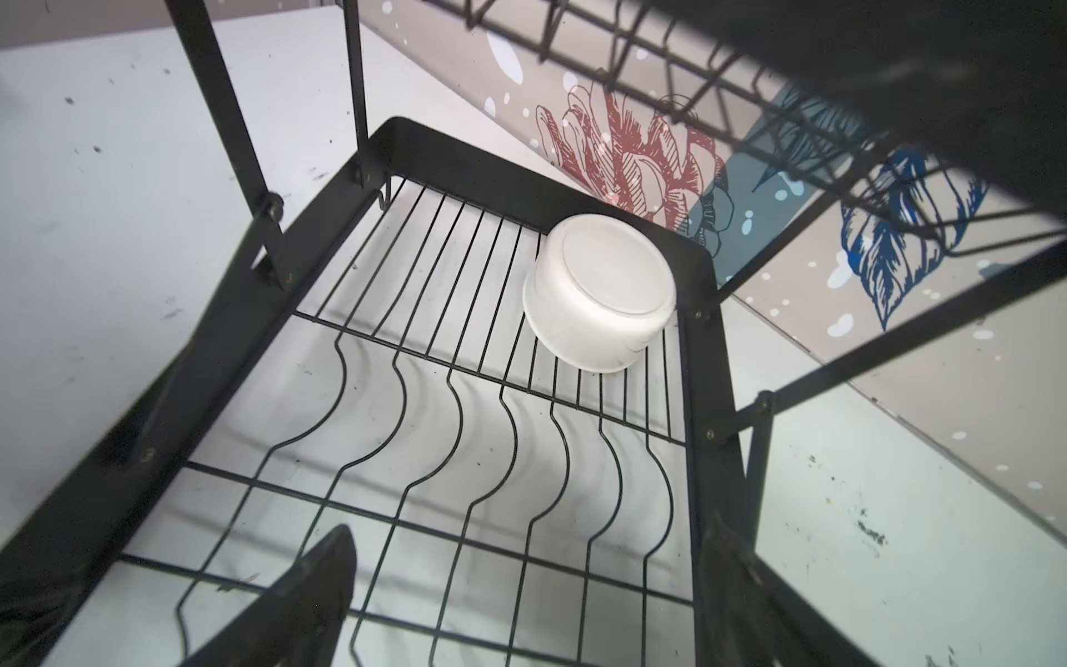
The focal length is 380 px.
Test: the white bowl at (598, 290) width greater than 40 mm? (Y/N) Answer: Y
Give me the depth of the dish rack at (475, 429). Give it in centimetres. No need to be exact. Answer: 25
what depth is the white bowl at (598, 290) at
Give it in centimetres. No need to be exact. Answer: 24
